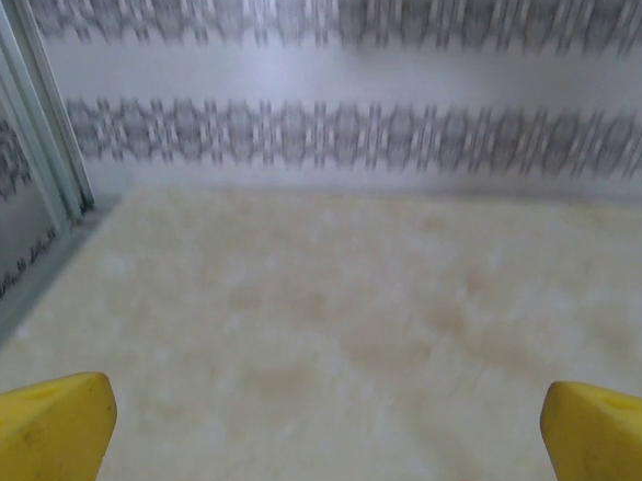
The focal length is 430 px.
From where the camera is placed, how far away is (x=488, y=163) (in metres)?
0.496

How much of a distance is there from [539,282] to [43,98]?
0.542m

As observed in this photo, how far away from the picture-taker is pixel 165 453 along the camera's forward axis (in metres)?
0.268

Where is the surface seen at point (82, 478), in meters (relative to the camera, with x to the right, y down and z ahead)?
(-0.047, 0.047, 0.085)

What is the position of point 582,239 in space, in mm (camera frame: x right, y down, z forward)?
(278, -1, 452)

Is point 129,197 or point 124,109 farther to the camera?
point 129,197

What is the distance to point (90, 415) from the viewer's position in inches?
3.41

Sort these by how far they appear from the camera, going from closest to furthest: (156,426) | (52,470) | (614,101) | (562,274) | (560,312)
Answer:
(52,470) < (156,426) < (560,312) < (562,274) < (614,101)

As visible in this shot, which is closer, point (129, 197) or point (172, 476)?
point (172, 476)

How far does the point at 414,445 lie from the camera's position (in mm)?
272

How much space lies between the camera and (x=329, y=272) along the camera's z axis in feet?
1.338

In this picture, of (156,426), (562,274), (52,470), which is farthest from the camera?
(562,274)

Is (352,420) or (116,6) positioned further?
(116,6)

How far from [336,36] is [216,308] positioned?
0.287 m

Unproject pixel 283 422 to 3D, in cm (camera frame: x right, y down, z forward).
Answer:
(-2.5, 12.1, 28.5)

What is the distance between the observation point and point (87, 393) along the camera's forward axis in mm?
86

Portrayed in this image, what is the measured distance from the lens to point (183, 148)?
0.505 metres

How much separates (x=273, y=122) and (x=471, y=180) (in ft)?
0.791

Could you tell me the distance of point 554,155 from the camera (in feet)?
1.595

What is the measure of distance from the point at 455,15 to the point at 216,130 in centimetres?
27.6

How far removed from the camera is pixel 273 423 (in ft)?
0.933

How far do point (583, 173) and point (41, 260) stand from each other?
62.4 cm

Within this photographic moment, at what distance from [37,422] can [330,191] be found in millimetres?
468
